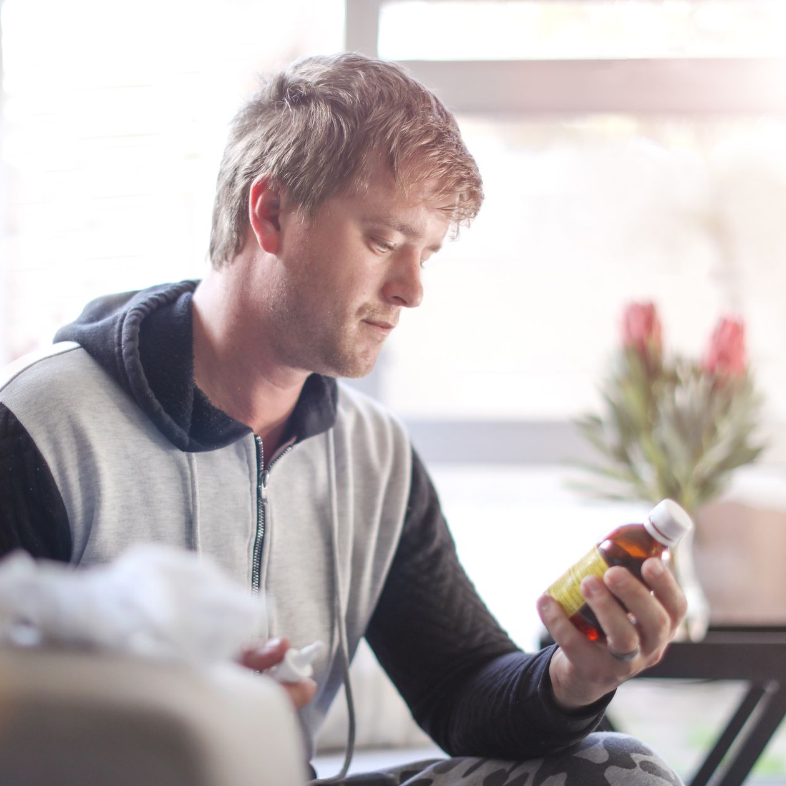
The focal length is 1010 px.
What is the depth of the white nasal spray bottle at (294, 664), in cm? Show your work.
Edge pixels: (265, 670), (321, 655)
Physical span ≈ 4.4 cm
Apparent span = √((321 - 265)² + (670 - 655)²) = 58 px
Depth = focal length × physical span / apparent span = 1010 × 4.4 / 58 = 76.6 cm
